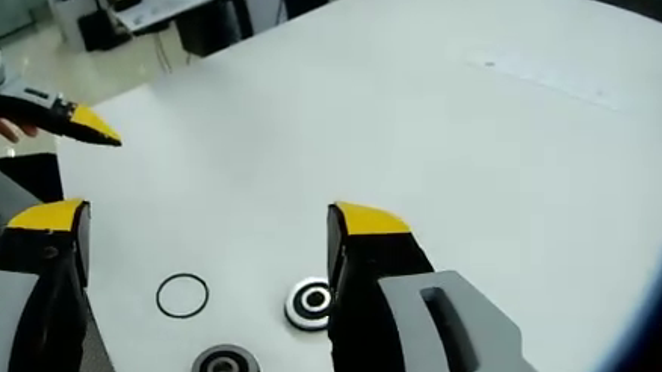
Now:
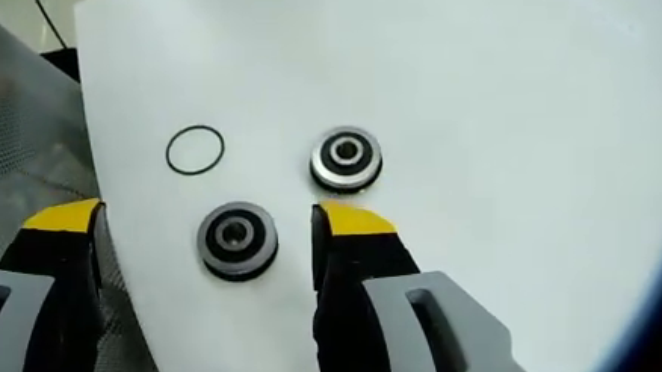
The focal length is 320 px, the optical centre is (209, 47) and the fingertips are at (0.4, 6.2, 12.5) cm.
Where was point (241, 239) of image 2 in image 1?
out of view
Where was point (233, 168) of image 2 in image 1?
[218, 312]
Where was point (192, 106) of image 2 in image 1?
[177, 246]
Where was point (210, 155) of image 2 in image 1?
[197, 300]
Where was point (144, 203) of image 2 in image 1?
[140, 342]
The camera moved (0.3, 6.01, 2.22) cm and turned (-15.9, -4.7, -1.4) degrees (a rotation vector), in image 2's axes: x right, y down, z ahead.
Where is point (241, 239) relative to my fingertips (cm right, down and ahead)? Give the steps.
Same point in image 1: out of view, so can't triangulate
Estimated depth ≈ 14.0 cm
Right of the camera ≈ 1.6 cm
Down from the camera ≈ 9.7 cm
From the fingertips = (right, down, depth) - fingertips = (1.6, 9.7, 14.0) - (0.4, 6.2, 12.5) = (1.2, 3.5, 1.5) cm
Between the fingers? no
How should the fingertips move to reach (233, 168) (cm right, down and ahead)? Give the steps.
Same point in image 1: (218, 312)
Lens distortion: too large to triangulate
Estimated depth ≈ 19.8 cm
Right of the camera ≈ 1.6 cm
Down from the camera ≈ 7.9 cm
From the fingertips = (right, down, depth) - fingertips = (1.6, 7.9, 19.8) - (0.4, 6.2, 12.5) = (1.2, 1.7, 7.3) cm
Between the fingers? no
